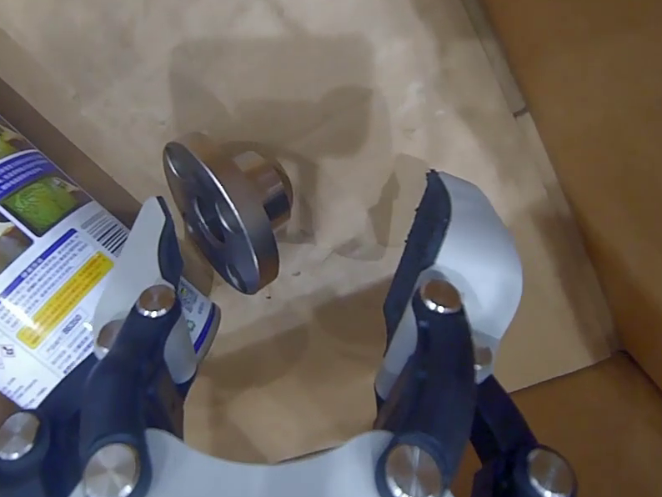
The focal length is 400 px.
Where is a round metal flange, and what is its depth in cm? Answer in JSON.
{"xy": [233, 198], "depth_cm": 10.4}
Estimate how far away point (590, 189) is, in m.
0.11
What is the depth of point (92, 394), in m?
0.07
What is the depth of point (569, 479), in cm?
6.2
